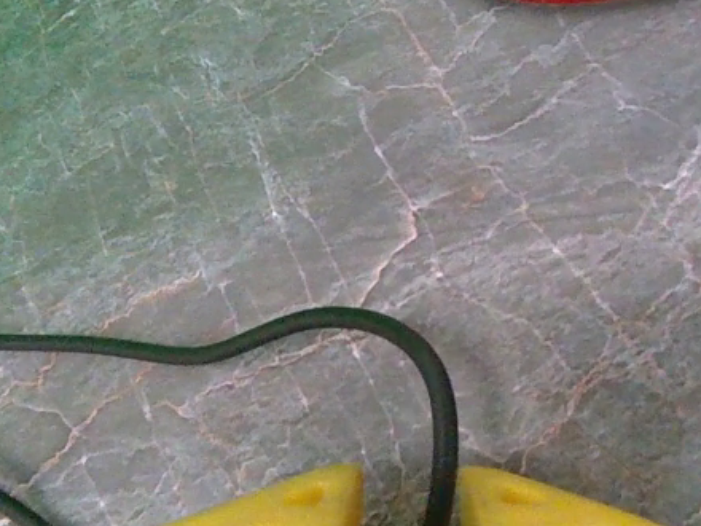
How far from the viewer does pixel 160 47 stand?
0.13 m

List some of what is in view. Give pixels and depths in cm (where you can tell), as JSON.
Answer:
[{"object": "table", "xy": [612, 281], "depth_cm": 8.9}, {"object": "black cable", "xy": [293, 321]}]

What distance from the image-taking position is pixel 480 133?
0.327ft

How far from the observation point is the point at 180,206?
0.396 feet

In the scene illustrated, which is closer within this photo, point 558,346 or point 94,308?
point 558,346

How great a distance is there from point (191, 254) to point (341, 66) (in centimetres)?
4.4

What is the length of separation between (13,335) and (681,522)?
4.86 inches

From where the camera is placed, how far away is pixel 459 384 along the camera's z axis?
0.10m

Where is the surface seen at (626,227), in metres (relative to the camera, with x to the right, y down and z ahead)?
(0.041, -0.005, 0.089)

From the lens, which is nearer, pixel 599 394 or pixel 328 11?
pixel 599 394

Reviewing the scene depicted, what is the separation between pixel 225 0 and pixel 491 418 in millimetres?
93

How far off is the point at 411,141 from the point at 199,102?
1.74 inches

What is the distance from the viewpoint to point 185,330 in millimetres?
116

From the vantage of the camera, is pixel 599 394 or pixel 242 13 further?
pixel 242 13

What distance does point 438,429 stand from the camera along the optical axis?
9.1 cm

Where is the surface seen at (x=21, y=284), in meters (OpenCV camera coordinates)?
(-0.067, 0.004, 0.133)

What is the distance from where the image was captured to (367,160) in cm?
10.7

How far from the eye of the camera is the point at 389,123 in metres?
0.11
